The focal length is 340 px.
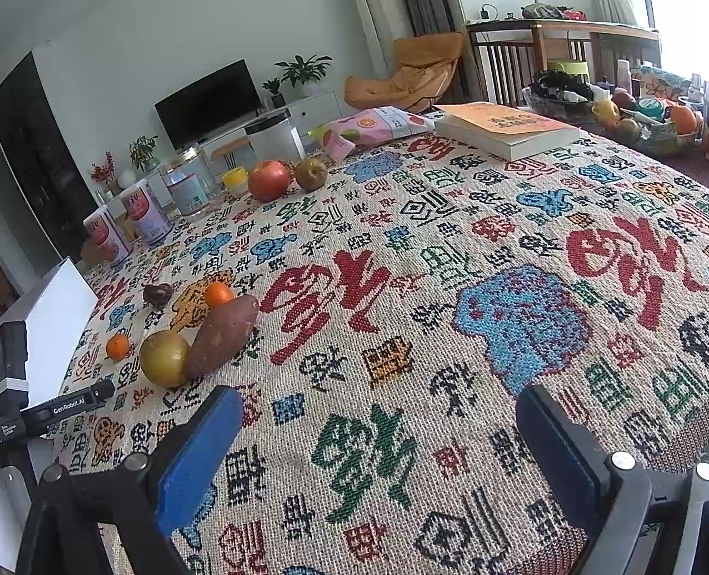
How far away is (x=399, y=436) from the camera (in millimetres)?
181

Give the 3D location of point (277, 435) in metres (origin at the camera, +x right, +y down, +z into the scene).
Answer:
(-0.051, 0.096, 0.205)

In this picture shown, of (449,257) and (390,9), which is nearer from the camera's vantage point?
(449,257)

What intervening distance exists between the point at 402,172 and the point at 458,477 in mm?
389

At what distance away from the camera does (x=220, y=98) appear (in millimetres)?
2452

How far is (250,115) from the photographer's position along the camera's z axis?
2.609 metres

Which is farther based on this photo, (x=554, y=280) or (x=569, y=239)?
(x=569, y=239)

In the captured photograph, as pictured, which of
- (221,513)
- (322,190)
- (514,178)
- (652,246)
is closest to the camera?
(221,513)

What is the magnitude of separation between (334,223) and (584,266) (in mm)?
269

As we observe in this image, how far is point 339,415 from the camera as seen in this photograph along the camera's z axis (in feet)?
0.668

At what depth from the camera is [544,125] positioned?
0.397 m

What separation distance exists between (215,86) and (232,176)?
8.350 ft

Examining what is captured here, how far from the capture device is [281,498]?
0.170 m

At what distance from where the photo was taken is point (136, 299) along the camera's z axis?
43.3 centimetres

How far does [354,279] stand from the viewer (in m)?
0.302

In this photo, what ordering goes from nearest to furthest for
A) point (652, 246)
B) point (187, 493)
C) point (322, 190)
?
point (187, 493)
point (652, 246)
point (322, 190)

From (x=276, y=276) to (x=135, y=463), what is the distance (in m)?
0.288

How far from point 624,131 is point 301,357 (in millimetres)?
701

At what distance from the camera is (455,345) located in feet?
0.706

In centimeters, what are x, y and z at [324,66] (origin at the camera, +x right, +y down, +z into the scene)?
(-29.0, -189.8, 249.1)

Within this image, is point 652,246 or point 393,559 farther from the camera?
point 652,246

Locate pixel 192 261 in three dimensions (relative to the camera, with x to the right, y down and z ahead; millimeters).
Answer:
(-233, -37, 452)

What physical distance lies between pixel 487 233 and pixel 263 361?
224mm
